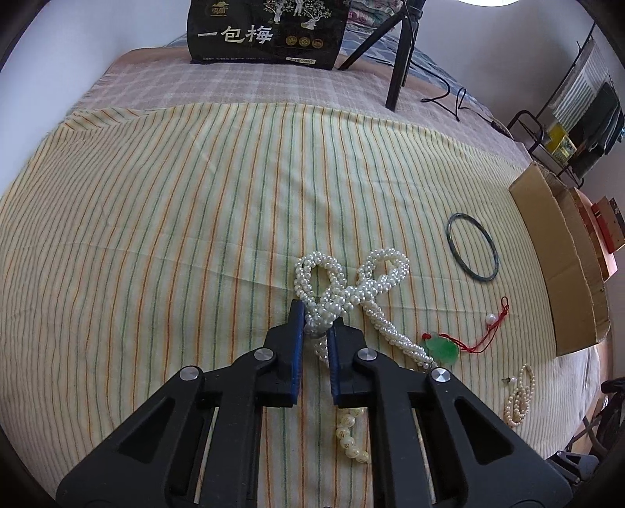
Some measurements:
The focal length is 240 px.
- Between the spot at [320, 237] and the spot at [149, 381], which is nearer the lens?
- the spot at [149, 381]
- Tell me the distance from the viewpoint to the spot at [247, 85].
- approx. 23.0 centimeters
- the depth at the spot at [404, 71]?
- approx. 25.4 centimeters
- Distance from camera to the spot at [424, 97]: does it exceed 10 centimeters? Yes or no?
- yes
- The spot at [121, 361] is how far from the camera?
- approx. 8.8 centimeters
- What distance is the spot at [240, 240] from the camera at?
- approx. 13.7 centimeters
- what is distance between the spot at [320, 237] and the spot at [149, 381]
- approx. 13.3 centimeters
